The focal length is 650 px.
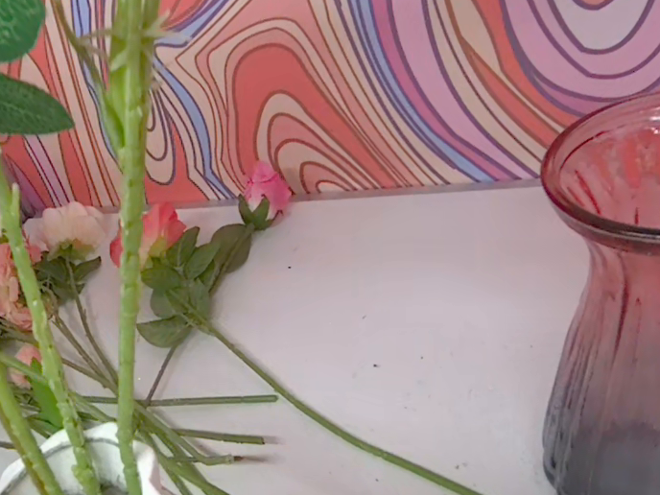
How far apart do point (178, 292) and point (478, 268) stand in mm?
274

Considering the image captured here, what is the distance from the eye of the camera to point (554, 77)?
0.648 meters

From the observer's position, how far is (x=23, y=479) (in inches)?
8.18

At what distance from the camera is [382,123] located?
27.97 inches

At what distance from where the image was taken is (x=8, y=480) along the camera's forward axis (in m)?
0.205

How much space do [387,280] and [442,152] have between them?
0.552 feet

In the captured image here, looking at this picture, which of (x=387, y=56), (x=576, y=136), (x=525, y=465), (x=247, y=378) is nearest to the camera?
(x=576, y=136)

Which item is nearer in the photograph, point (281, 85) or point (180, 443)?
point (180, 443)

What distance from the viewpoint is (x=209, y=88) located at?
2.409ft

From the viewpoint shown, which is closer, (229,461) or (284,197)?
(229,461)

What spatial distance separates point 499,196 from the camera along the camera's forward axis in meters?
0.668

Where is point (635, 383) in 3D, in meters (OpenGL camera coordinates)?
(0.137, -0.062, -0.335)

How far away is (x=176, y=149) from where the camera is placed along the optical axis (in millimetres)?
791

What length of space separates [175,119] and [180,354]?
11.89 inches

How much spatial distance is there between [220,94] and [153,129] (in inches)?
4.24

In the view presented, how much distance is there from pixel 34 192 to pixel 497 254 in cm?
65.3

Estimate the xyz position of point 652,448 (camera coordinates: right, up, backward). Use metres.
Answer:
(0.151, -0.094, -0.347)

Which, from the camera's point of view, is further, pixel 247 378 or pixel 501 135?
pixel 501 135

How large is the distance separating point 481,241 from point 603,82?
163 mm

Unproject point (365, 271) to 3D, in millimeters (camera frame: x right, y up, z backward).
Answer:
(25, -23, -625)

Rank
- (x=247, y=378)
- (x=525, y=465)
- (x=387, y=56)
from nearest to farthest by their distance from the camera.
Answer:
(x=525, y=465) < (x=247, y=378) < (x=387, y=56)

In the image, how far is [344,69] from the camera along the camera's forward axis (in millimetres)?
688

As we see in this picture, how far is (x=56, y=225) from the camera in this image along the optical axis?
742mm
